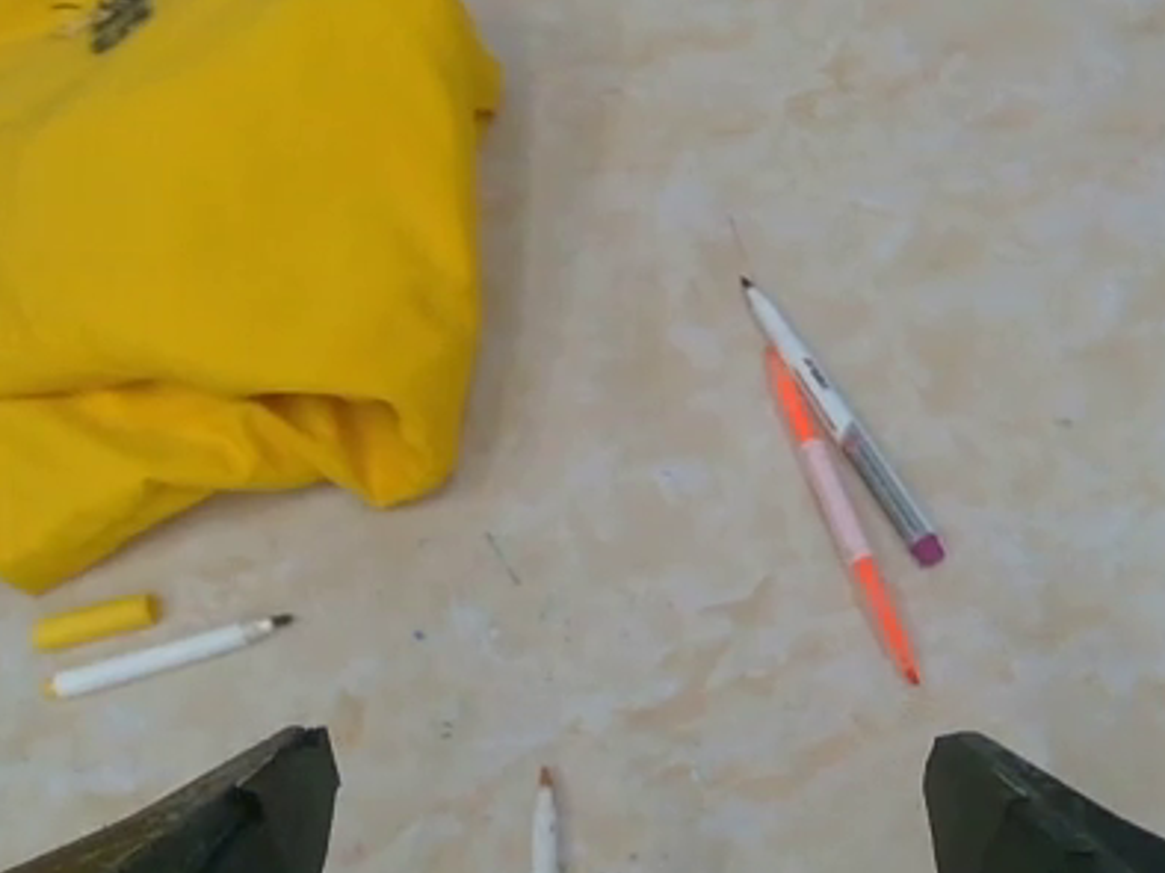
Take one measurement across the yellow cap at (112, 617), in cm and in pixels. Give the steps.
Real span ≈ 4.7 cm
Edges: (32, 639), (158, 606)
Apparent span = √((158 − 32)² + (639 − 606)²) = 130 px
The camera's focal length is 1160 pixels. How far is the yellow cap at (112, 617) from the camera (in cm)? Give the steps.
Depth = focal length × real span / apparent span = 1160 × 4.7 / 130 = 41.9 cm
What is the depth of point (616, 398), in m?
0.427
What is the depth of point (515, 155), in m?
0.482
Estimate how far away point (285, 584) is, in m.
0.410
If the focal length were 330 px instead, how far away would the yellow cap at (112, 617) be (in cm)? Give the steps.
Depth = focal length × real span / apparent span = 330 × 4.7 / 130 = 11.9 cm
